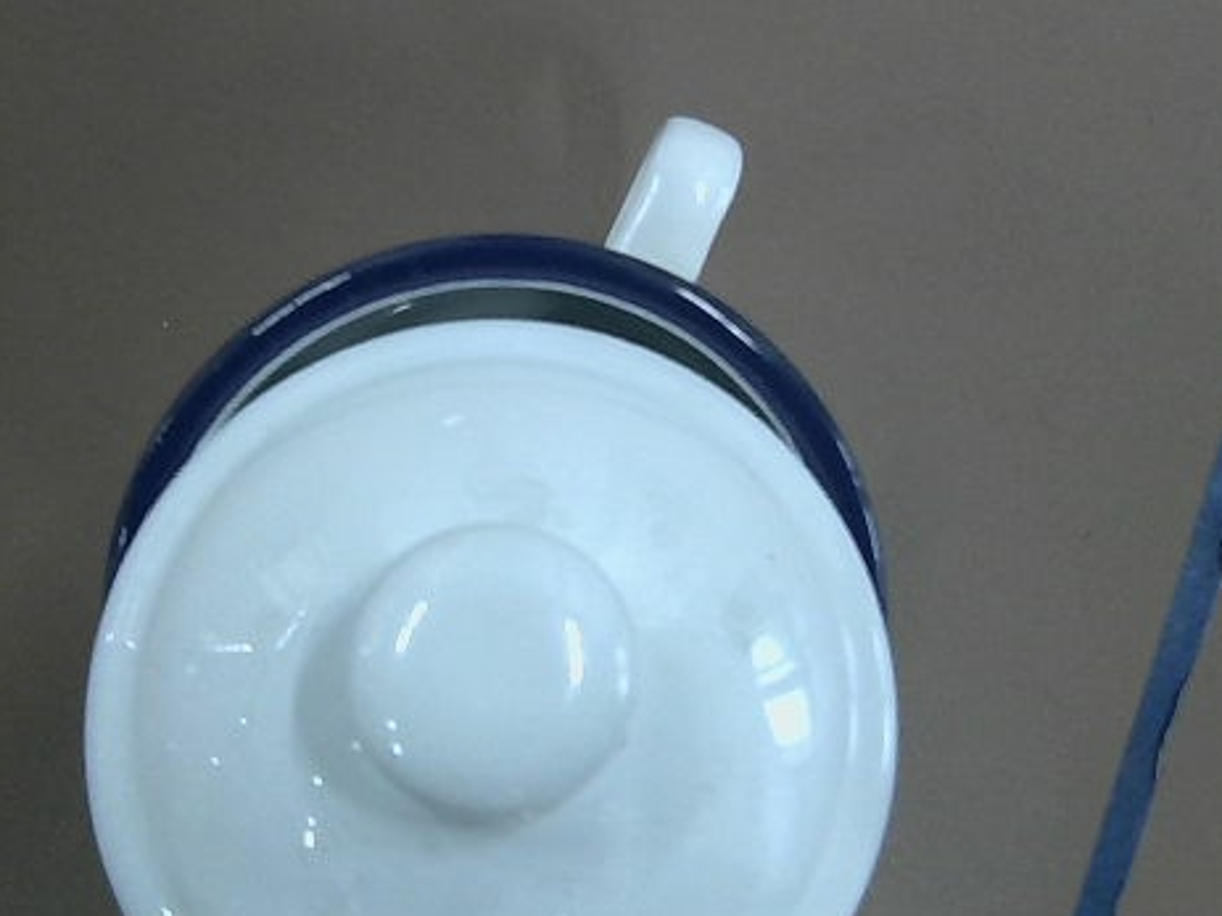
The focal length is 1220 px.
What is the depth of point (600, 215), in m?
0.267
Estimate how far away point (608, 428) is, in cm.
14.7
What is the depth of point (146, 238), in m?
0.266
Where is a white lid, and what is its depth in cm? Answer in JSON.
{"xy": [492, 682], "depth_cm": 13.5}
